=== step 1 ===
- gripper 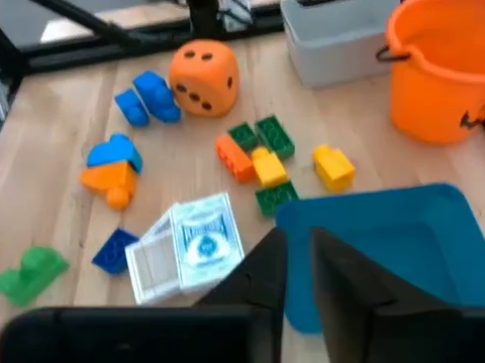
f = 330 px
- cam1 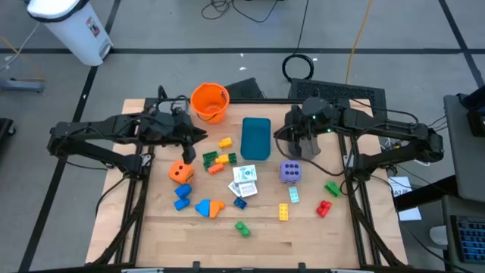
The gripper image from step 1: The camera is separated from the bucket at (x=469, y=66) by forty-one centimetres.
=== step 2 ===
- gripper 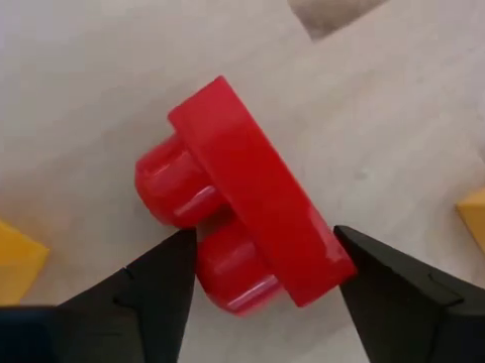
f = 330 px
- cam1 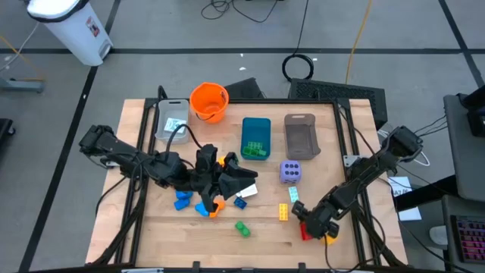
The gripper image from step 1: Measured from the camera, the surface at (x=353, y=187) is forty centimetres away.
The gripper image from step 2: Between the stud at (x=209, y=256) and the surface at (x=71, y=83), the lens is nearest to the stud at (x=209, y=256).
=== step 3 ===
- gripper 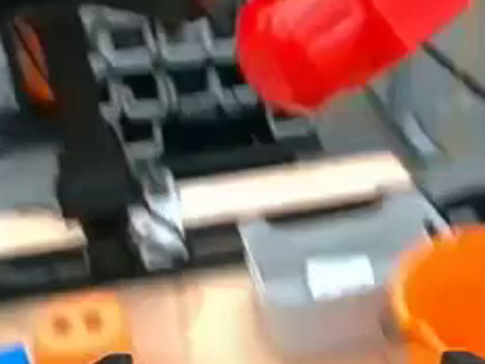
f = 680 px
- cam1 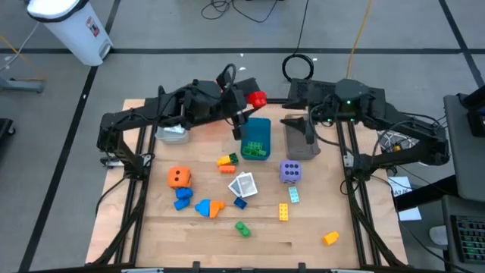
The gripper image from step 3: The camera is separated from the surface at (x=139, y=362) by sixty-three centimetres.
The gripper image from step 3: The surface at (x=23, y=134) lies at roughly two hundred eighty centimetres from the camera.
